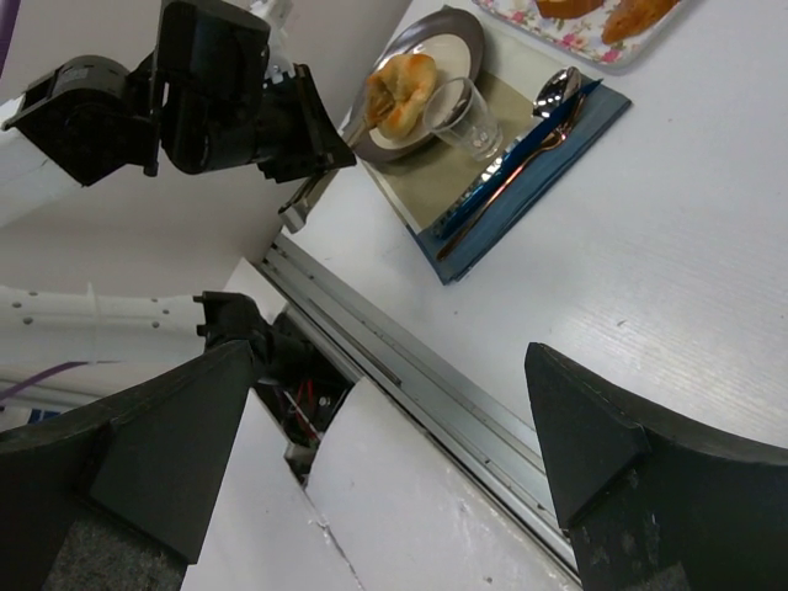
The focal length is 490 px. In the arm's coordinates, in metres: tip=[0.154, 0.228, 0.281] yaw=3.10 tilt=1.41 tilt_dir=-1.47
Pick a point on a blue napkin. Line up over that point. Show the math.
Blue napkin: at (606, 105)
Going straight down, the gripper lands at: (659, 458)
Gap right in the image ≈ 0.028 m, after correcting for the viewing angle (in raw pixels, the point is left of the landing spot)
Gap up in the image ≈ 0.303 m
Image right, in the arm's axes = (cos(yaw), sin(yaw)) = (cos(3.10), sin(3.10)) = (-0.999, 0.042)
Image up, in the arm's axes = (-sin(yaw), cos(yaw)) = (-0.042, -0.999)
Move = gap right × image right + gap up × image up = 0.028 × (-0.999, 0.042) + 0.303 × (-0.042, -0.999) = (-0.041, -0.302) m
Goal = tip + move = (0.154, 0.228) + (-0.041, -0.302) = (0.113, -0.074) m
Distance to move = √((-0.041)² + (-0.302)²) = 0.305 m
Lined up before moving (within 0.02 m)? 0.305 ≥ 0.02, so no
